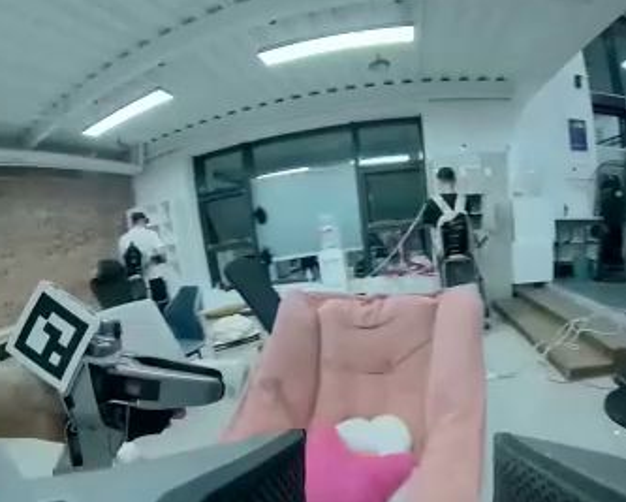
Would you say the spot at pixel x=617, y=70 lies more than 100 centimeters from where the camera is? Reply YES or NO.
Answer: YES
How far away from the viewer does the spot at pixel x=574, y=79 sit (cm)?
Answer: roughly 262.9 centimeters
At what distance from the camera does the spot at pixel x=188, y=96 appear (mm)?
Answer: roughly 3369 millimeters
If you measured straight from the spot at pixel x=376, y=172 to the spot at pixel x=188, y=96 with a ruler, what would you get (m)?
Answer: roughly 2.564 meters
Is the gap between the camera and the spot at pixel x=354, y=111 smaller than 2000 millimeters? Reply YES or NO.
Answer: NO
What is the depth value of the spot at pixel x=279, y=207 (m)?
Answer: roughly 4.380 meters
